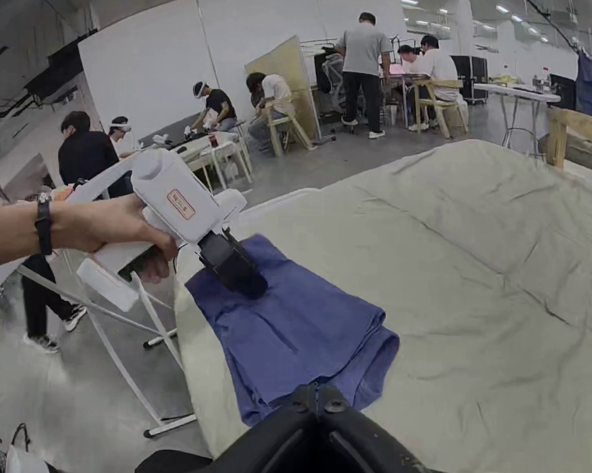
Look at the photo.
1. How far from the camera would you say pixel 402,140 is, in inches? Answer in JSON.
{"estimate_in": 102.0}
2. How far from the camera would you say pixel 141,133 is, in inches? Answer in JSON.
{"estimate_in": 137.8}
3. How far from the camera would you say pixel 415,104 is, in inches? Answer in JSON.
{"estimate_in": 104.6}
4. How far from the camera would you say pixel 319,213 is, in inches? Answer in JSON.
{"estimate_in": 22.0}
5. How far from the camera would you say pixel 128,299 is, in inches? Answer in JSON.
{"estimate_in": 9.9}
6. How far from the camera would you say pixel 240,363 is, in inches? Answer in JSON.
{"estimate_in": 10.4}
